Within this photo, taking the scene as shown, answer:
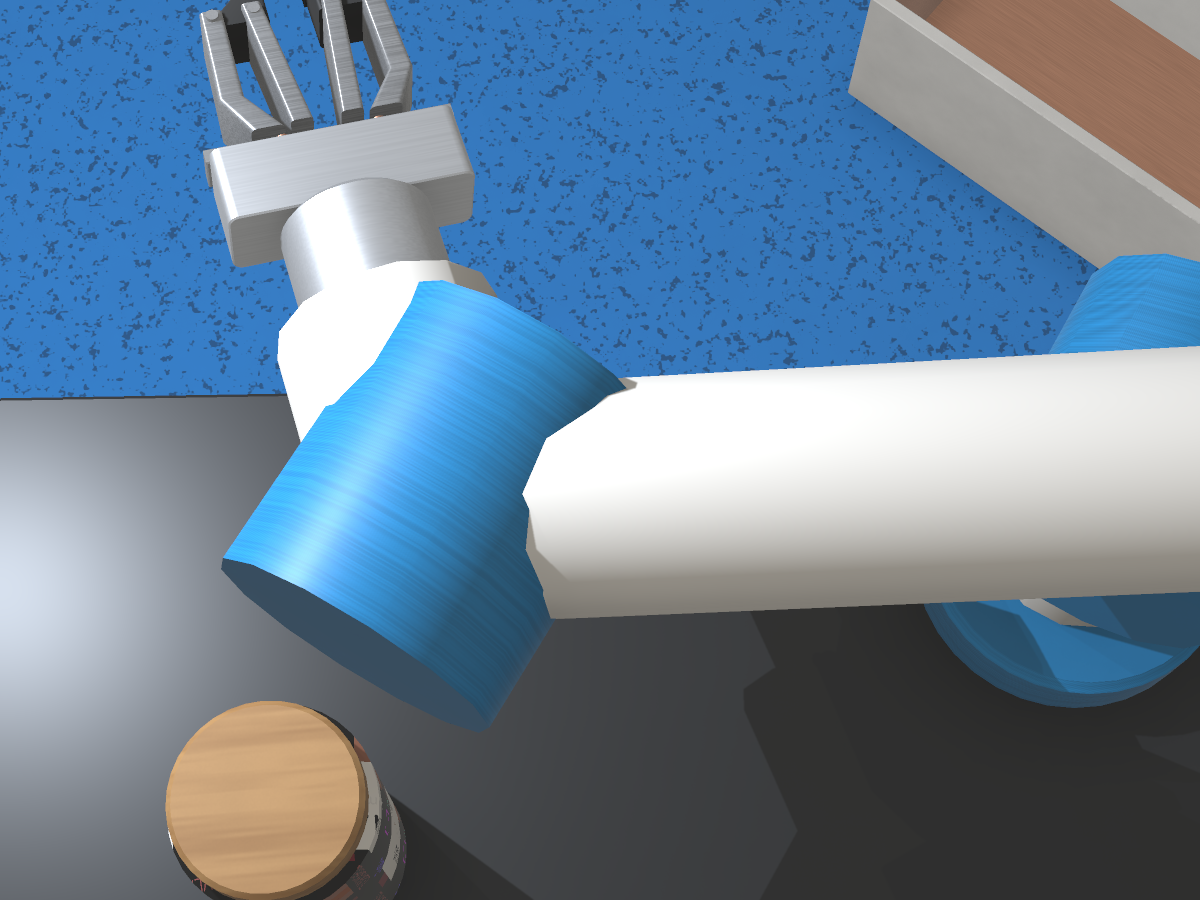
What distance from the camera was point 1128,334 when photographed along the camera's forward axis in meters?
0.70

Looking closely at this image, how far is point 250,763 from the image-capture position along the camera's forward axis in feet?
2.27

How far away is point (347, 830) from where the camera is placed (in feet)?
2.25

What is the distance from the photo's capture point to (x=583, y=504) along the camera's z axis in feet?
1.95

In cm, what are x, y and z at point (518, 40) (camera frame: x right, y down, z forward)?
(-7.5, -37.5, 181.6)

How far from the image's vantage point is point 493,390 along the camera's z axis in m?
0.60

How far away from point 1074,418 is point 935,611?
271mm

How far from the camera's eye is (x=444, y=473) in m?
0.59

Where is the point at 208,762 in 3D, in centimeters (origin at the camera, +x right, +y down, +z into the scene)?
(-13.7, 10.9, 69.3)

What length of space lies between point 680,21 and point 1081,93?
36.9 cm

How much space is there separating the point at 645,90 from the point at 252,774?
47.35 inches

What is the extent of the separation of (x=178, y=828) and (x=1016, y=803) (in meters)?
0.35

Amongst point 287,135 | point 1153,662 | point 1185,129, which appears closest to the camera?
point 287,135

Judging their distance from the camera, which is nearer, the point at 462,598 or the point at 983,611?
the point at 462,598

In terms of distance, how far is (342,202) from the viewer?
2.154 feet

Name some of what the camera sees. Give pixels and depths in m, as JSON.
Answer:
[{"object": "jar", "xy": [283, 810], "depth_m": 0.687}]

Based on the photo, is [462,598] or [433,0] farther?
[433,0]

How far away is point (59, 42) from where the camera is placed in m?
1.81
